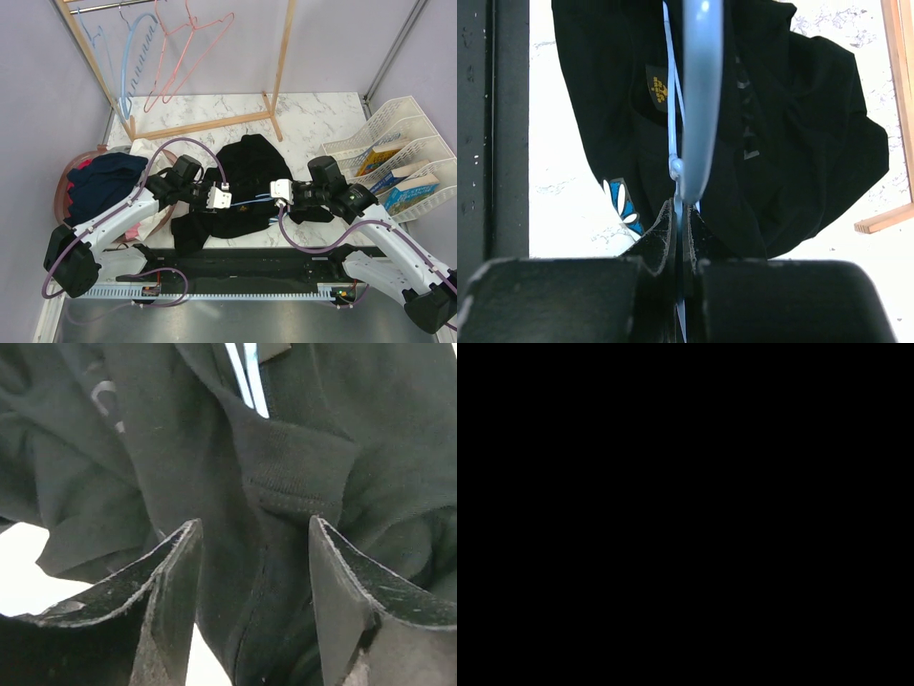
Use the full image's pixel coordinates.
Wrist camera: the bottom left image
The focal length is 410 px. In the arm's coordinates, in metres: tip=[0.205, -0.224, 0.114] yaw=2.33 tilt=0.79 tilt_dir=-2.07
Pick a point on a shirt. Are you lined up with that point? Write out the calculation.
Shirt: at (358, 413)
Going straight down, the gripper lands at: (260, 524)
Offset right in the picture ≈ 0.030 m
Offset up in the picture ≈ 0.042 m
Picture right, in the arm's axes = (cos(yaw), sin(yaw)) = (cos(2.33), sin(2.33)) = (-0.688, 0.725)
Picture up, in the arm's axes = (-sin(yaw), cos(yaw)) = (-0.725, -0.688)
Move = offset right · picture right + offset up · picture up = 0.030 · (-0.688, 0.725) + 0.042 · (-0.725, -0.688) = (-0.051, -0.007) m
Goal = tip + move = (0.205, -0.224) + (-0.051, -0.007) = (0.154, -0.231) m
Length of the move = √((-0.051)² + (-0.007)²) = 0.051 m
Lined up (within 0.02 m)? 0.051 ≥ 0.02, so no
